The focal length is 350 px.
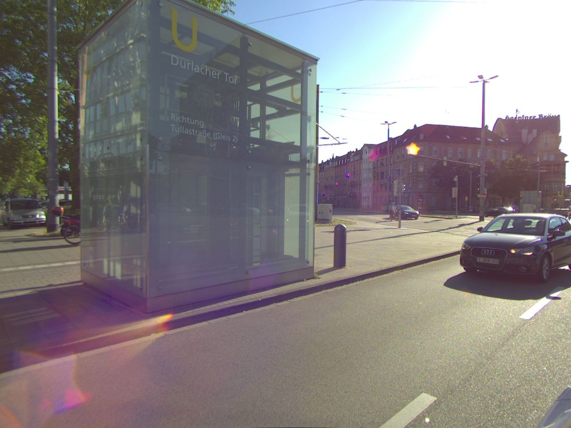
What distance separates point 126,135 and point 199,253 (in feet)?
6.23

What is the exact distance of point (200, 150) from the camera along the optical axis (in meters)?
5.16

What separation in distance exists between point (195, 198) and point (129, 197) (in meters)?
0.92

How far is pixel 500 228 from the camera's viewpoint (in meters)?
8.42

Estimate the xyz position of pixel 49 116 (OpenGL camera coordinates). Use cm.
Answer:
(-1224, 489, -1871)

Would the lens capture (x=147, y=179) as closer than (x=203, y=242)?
Yes

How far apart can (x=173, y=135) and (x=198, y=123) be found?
0.44 metres

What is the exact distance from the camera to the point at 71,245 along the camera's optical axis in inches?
449

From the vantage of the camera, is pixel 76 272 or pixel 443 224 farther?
pixel 443 224

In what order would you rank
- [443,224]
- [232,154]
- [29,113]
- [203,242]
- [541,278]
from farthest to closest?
[443,224]
[29,113]
[541,278]
[232,154]
[203,242]

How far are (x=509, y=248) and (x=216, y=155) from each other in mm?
6202

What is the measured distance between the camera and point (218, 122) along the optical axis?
17.6ft

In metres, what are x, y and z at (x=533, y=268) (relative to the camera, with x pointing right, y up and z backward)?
(5.04, -1.06, -7.06)

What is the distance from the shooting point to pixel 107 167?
18.7ft

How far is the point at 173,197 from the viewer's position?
195 inches

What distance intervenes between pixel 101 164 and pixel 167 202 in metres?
1.82

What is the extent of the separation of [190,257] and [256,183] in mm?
1617

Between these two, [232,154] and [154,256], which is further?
[232,154]

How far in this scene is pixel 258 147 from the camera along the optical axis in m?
5.96

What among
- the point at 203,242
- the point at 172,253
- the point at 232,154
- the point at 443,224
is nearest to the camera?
the point at 172,253

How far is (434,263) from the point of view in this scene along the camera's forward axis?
31.0 ft

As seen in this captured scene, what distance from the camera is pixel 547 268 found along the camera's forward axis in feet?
23.6

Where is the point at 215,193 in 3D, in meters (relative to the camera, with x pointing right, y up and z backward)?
(-1.05, 0.30, -5.35)
